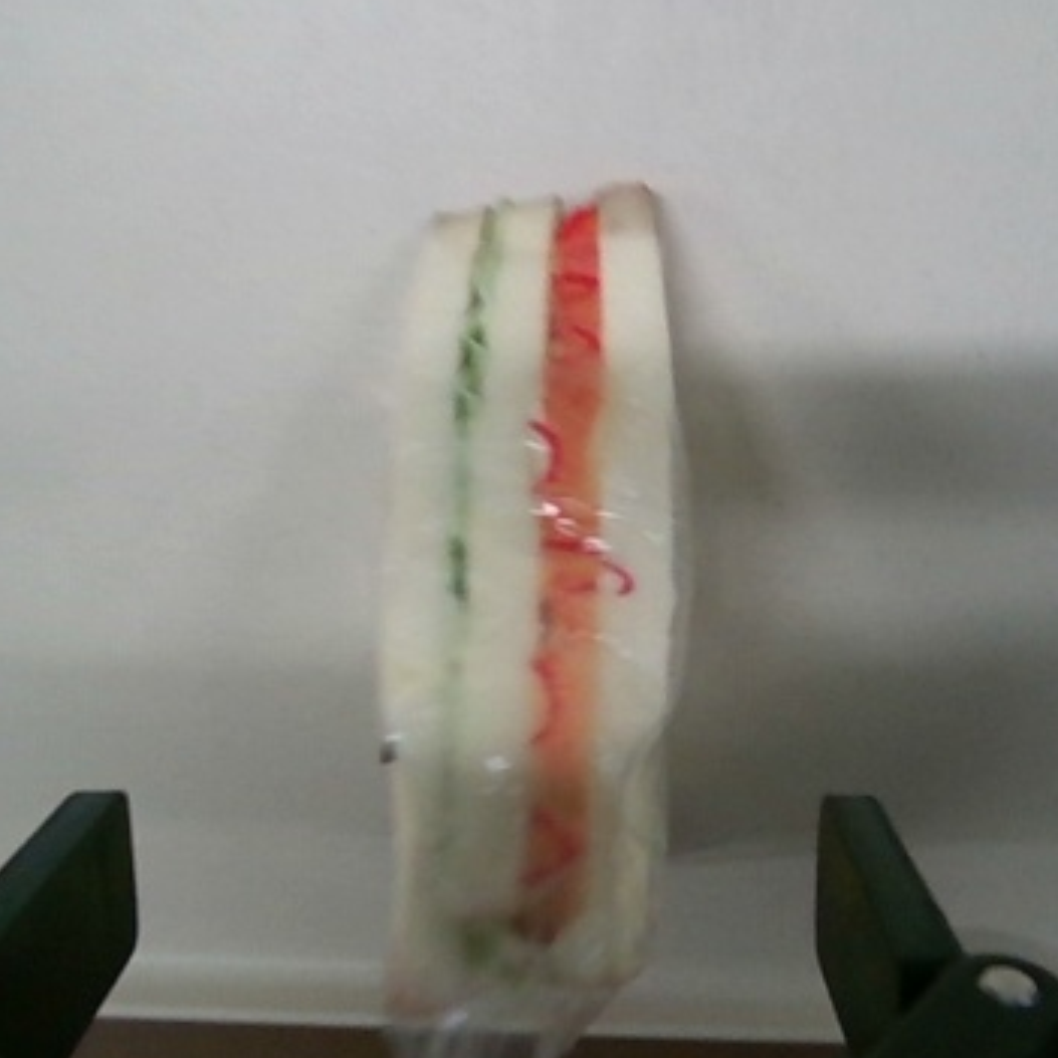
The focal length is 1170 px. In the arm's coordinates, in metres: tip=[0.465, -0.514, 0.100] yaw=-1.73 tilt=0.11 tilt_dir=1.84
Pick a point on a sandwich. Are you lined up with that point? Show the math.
Sandwich: at (525, 607)
Where the gripper would land: (498, 769)
Error right in the image: about 0.002 m
Error up in the image: about 0.020 m
Image right, in the arm's axes = (cos(yaw), sin(yaw)) = (cos(-1.73), sin(-1.73)) = (-0.159, -0.987)
Image up, in the arm's axes = (-sin(yaw), cos(yaw)) = (0.987, -0.159)
Move = error right * image right + error up * image up = 0.002 * (-0.159, -0.987) + 0.020 * (0.987, -0.159) = (0.019, -0.005) m
Goal = tip + move = (0.465, -0.514) + (0.019, -0.005) = (0.484, -0.519) m
Distance to move = sqrt(0.019^2 + (-0.005)^2) = 0.01965 m
Lined up (within 0.02 m)? 0.01965 < 0.02, so yes
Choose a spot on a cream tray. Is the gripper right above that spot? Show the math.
Cream tray: at (1047, 152)
Where the gripper would land: (498, 769)
Error right in the image: about 0.098 m
Error up in the image: about 0.092 m
Image right, in the arm's axes = (cos(yaw), sin(yaw)) = (cos(-1.73), sin(-1.73)) = (-0.159, -0.987)
Image up, in the arm's axes = (-sin(yaw), cos(yaw)) = (0.987, -0.159)
Move = error right * image right + error up * image up = 0.098 * (-0.159, -0.987) + 0.092 * (0.987, -0.159) = (0.075, -0.111) m
Goal = tip + move = (0.465, -0.514) + (0.075, -0.111) = (0.540, -0.625) m
Distance to move = sqrt(0.075^2 + (-0.111)^2) = 0.134 m
Lined up (within 0.02 m)? 0.134 >= 0.02, so no
